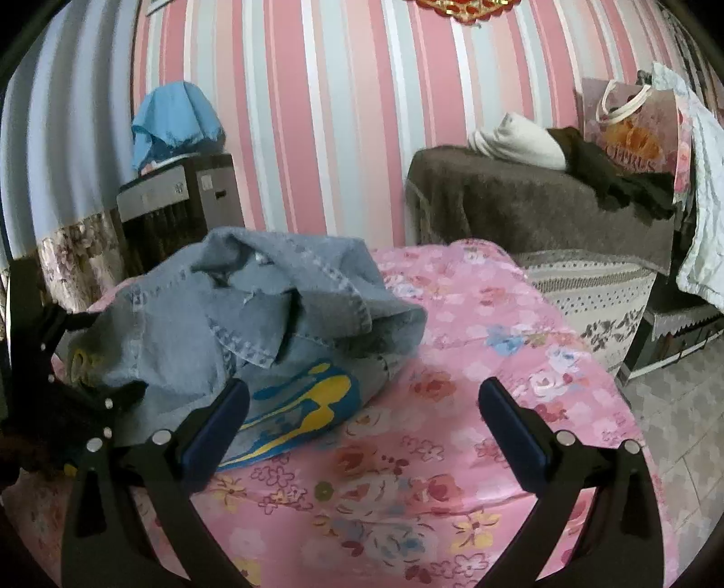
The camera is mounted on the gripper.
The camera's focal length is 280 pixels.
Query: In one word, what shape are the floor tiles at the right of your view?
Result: Rectangular
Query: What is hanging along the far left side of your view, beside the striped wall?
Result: It is a long grey-blue curtain.
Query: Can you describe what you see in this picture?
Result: A crumpled denim garment lies on a pink floral cover in a room with striped walls, with black gripper fingers in the foreground and a cloth-draped piece of furniture in the background.
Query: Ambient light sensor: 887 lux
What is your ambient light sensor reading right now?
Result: My ambient light sensor reads 887 lux.
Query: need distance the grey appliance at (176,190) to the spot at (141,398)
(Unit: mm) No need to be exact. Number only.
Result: 709
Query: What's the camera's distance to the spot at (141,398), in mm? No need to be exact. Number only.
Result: 165
